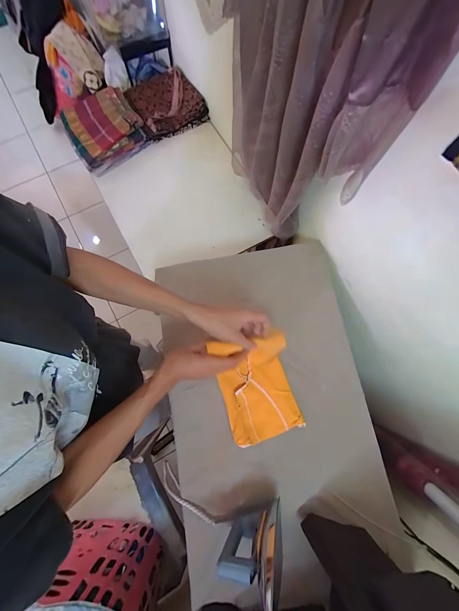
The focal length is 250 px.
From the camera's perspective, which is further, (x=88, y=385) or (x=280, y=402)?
(x=280, y=402)

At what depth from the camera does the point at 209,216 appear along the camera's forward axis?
899 mm

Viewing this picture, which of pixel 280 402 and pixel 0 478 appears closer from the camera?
pixel 0 478

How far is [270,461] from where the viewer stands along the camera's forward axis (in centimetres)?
58.0

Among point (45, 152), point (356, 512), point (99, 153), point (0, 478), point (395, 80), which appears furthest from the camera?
point (45, 152)

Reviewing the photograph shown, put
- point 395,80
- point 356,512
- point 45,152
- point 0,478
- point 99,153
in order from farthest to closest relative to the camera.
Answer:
point 45,152 → point 99,153 → point 356,512 → point 395,80 → point 0,478

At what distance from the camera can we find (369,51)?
0.302 meters

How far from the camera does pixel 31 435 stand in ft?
0.872

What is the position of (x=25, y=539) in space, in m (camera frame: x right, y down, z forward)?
(-0.199, 0.229, 0.243)

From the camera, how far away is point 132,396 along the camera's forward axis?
44.6 centimetres

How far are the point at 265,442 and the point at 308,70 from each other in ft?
2.464

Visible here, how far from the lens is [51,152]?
1.728 meters

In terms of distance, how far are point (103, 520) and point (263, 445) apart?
25.82 inches

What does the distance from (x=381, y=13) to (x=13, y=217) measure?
0.468 metres

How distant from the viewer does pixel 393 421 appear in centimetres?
81.6

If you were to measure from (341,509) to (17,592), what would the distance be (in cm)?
58.3

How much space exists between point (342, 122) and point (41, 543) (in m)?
0.651

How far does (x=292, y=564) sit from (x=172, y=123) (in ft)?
4.380

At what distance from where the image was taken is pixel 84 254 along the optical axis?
413mm

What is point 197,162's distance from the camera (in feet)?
3.021

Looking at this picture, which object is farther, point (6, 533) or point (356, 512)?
point (356, 512)

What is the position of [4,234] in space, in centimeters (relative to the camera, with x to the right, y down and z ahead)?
(-24.4, -7.7, 26.9)

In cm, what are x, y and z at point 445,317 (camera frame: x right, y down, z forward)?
(42.0, 2.3, 48.2)
